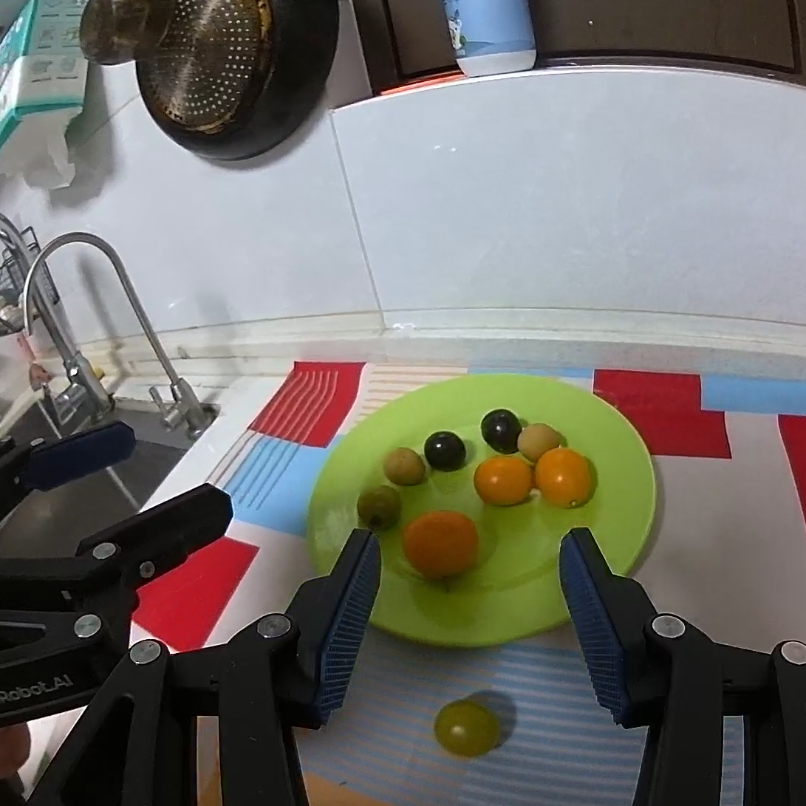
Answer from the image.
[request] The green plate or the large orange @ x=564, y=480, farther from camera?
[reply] The more distant is the large orange.
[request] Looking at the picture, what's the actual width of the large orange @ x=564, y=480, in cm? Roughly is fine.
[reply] Somewhere near 3 cm.
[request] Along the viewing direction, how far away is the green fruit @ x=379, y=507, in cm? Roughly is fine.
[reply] That's 27 cm.
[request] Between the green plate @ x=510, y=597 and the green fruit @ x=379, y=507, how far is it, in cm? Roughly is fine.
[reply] About 10 cm apart.
